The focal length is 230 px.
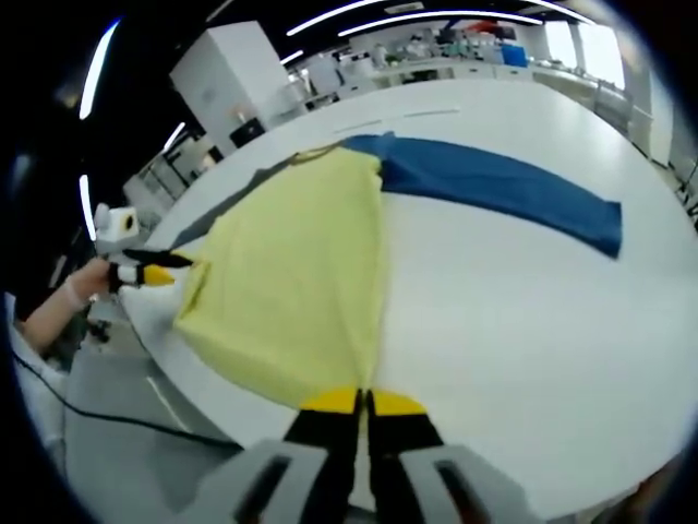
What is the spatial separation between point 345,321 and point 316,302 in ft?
0.108

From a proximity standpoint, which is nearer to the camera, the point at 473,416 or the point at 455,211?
the point at 473,416

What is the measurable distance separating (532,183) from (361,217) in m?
0.184

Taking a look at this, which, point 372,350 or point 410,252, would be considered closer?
point 372,350

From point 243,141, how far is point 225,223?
8.357ft

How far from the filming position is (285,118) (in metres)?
2.225

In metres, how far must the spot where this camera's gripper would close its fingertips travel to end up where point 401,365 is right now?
0.014

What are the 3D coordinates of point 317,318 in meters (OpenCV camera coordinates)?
(-0.031, 0.028, 0.166)

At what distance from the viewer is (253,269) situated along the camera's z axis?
0.774 ft

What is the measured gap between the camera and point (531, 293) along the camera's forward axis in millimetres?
120

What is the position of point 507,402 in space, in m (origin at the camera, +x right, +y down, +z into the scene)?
(0.080, 0.066, 0.092)

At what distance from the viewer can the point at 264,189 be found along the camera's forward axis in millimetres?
380

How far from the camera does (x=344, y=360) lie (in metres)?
0.139

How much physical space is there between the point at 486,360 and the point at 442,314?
0.136 feet

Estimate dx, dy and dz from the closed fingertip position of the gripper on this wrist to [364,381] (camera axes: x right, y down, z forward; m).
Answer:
(-0.009, 0.003, -0.004)

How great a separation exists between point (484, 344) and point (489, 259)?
0.064 metres

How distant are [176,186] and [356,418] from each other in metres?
6.549

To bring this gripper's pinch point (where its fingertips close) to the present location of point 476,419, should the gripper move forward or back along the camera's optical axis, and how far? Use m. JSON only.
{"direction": "back", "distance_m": 0.033}

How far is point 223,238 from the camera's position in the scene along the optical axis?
0.327 meters

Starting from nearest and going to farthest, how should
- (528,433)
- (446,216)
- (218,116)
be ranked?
(528,433)
(446,216)
(218,116)

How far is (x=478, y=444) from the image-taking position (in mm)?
85

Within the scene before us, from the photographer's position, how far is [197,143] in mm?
3608

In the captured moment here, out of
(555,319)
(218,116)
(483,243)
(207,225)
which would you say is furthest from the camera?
(218,116)

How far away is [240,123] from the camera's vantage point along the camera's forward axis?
6.661 feet

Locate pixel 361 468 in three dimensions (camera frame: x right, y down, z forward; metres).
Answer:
(0.001, 0.106, 0.097)

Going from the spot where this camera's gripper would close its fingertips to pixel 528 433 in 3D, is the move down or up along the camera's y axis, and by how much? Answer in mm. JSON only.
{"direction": "down", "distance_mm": 26}

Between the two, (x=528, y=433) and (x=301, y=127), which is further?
(x=301, y=127)
